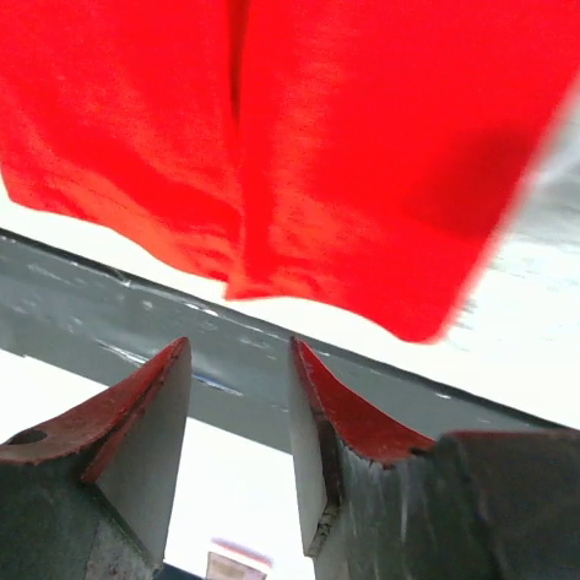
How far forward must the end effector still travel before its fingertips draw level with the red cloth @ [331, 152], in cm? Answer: ~7.0 cm.
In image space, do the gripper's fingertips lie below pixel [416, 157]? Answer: Yes.
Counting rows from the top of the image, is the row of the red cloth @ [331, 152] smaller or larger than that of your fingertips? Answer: Smaller.
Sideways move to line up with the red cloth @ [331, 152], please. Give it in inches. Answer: Right by 1.3 in.
